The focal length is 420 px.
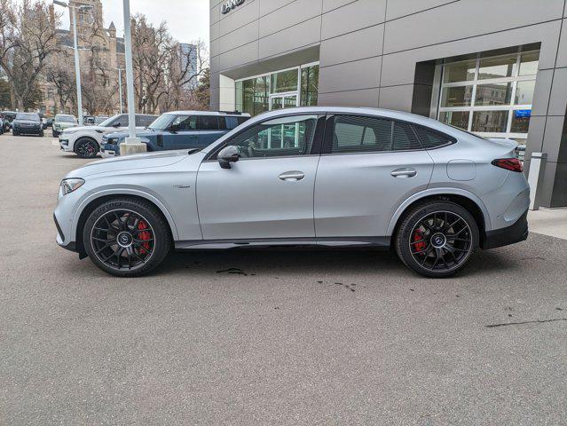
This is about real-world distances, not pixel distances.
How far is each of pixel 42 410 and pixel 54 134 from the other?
3419cm

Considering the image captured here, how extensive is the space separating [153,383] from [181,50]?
181 feet

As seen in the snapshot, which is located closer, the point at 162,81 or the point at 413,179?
the point at 413,179

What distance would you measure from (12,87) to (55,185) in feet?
174

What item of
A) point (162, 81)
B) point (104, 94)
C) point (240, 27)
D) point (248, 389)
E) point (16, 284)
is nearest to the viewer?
point (248, 389)

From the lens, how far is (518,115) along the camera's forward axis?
31.1ft

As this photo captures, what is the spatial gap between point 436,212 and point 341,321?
159cm

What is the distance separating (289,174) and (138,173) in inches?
59.3

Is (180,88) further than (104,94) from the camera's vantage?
No

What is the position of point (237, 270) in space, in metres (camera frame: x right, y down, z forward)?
(-0.50, 0.62, 4.54)

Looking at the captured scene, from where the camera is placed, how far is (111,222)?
420cm

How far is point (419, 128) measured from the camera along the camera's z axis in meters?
4.31

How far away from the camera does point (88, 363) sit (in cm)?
275

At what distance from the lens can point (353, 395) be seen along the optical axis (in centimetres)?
245

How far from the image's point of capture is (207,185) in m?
4.15

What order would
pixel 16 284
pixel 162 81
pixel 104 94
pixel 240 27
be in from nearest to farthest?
1. pixel 16 284
2. pixel 240 27
3. pixel 162 81
4. pixel 104 94

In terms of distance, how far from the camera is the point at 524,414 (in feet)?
7.49

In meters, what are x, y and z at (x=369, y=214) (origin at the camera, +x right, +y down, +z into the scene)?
(0.86, 0.01, 4.20)

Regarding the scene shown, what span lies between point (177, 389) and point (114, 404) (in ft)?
1.13

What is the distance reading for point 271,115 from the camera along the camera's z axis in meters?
4.35

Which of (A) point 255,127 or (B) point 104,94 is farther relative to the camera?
(B) point 104,94

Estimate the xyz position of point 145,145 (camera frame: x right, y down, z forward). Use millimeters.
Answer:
(-3477, -1705, 10539)

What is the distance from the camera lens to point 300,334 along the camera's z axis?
10.4 ft
